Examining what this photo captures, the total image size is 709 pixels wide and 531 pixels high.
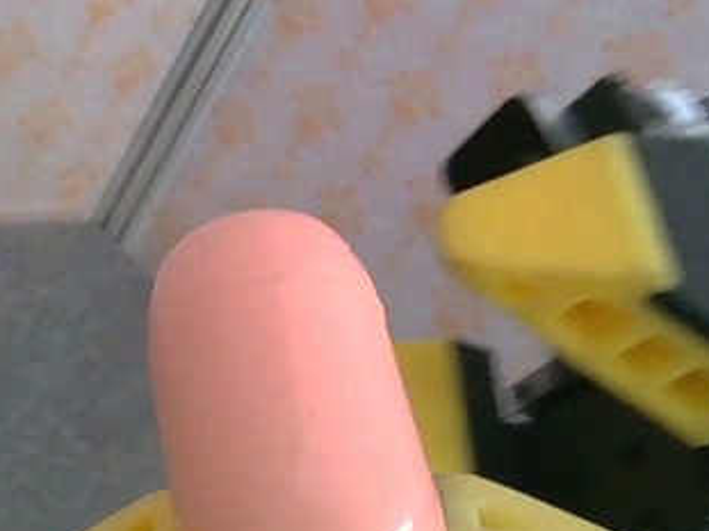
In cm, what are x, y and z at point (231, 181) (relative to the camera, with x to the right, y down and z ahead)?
(-12.0, -8.2, 86.5)

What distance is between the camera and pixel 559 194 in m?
0.160

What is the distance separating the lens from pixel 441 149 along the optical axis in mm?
765

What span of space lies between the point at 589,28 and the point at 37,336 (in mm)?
492

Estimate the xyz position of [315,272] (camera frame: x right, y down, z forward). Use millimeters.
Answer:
(-3, 0, 74)

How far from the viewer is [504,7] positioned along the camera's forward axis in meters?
0.729

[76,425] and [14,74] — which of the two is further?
[14,74]

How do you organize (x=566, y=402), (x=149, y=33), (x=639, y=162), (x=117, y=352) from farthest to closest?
(x=149, y=33) → (x=117, y=352) → (x=566, y=402) → (x=639, y=162)

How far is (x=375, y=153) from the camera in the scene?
0.793 meters

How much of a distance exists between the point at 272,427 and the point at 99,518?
54.8 cm

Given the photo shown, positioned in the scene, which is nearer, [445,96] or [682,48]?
[682,48]

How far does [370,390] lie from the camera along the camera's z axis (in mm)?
70

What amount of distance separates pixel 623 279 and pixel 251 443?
0.098m

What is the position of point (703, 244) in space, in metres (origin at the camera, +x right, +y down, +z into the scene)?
(0.061, -0.004, 0.159)

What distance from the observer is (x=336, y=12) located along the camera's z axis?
2.621 feet

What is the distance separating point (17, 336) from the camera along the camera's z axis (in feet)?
2.200

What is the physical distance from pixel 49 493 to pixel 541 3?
0.515m

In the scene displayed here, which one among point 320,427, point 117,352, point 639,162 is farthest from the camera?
point 117,352

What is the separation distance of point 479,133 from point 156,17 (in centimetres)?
59.4

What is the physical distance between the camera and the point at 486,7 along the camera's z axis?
2.412 feet

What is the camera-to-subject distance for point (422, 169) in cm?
77.3

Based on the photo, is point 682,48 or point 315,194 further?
point 315,194

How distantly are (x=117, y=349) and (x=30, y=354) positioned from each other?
0.082 meters
